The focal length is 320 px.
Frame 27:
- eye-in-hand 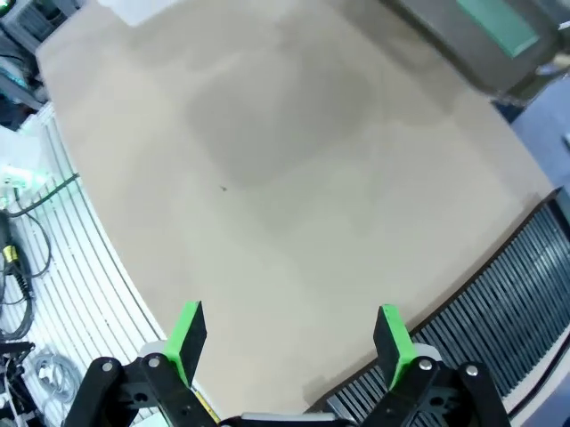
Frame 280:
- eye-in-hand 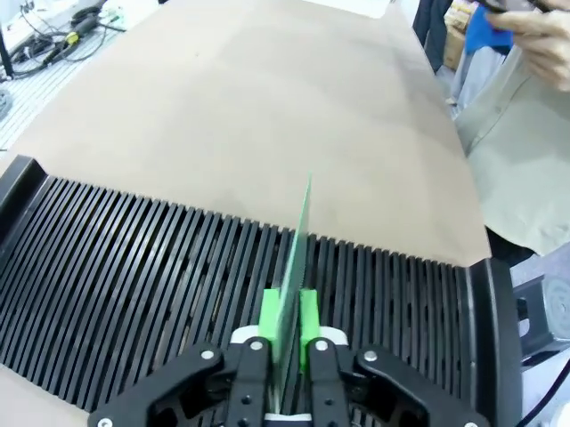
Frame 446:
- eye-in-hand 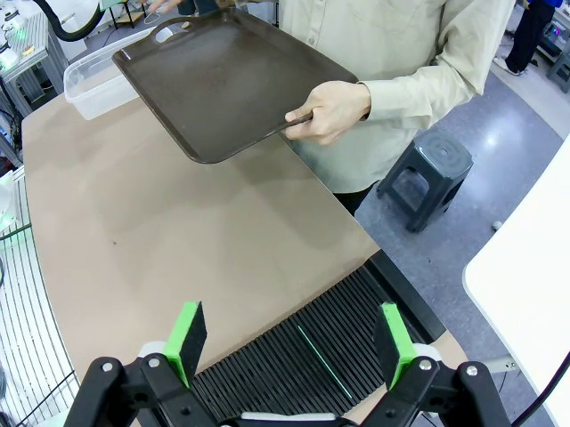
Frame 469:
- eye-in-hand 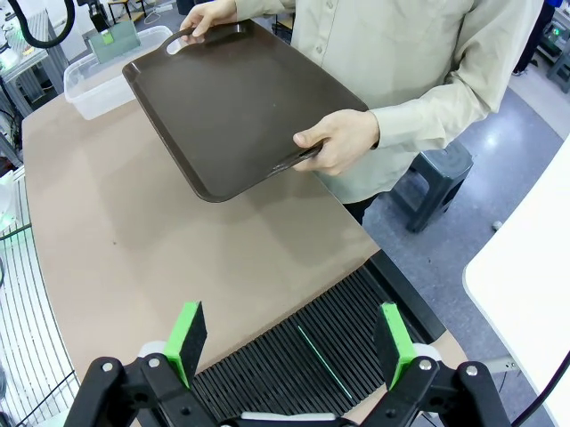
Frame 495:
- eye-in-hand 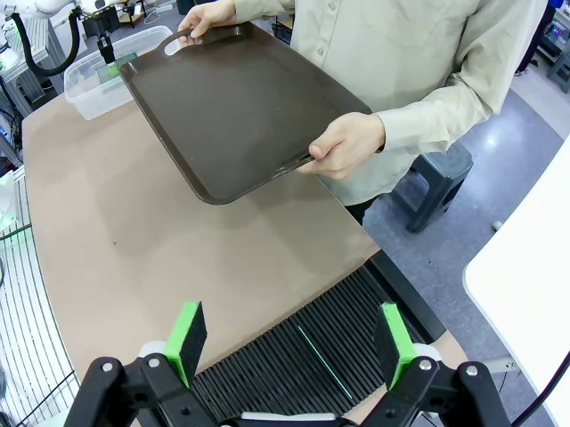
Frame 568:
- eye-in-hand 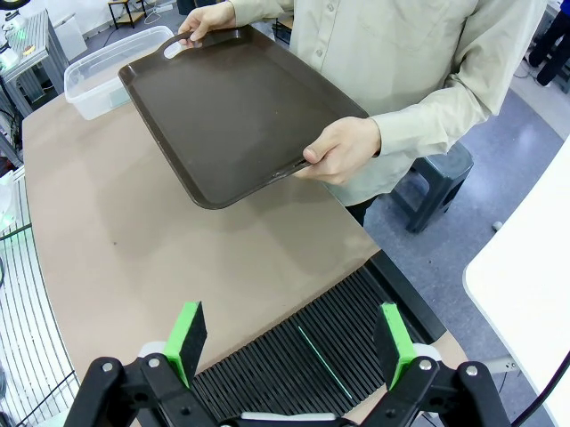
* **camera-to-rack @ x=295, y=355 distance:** 466 millimeters
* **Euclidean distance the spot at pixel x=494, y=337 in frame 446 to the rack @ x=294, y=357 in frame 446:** 1343 millimeters
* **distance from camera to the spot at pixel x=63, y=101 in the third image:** 758 millimeters
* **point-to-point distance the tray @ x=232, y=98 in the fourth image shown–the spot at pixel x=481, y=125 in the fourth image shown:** 2180 millimeters
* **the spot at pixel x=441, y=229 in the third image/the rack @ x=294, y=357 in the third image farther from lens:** the spot at pixel x=441, y=229 in the third image
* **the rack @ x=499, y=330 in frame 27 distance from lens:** 341 millimeters
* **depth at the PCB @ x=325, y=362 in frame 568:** 462 millimeters
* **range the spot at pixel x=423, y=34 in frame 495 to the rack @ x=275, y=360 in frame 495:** 556 millimeters
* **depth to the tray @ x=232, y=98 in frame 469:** 487 millimeters
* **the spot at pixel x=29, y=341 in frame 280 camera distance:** 171 millimeters
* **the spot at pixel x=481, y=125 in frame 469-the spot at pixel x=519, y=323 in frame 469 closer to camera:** the spot at pixel x=519, y=323 in frame 469
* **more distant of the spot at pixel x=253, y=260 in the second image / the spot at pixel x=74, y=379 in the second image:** the spot at pixel x=253, y=260 in the second image
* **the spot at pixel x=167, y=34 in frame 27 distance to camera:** 477 millimeters
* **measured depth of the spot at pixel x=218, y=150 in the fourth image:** 436 millimeters
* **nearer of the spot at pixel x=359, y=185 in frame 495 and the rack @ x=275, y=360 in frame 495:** the rack @ x=275, y=360 in frame 495
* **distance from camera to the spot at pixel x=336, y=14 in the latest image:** 456 millimeters
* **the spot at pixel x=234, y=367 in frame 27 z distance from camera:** 385 millimeters
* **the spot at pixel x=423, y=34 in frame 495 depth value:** 403 millimeters
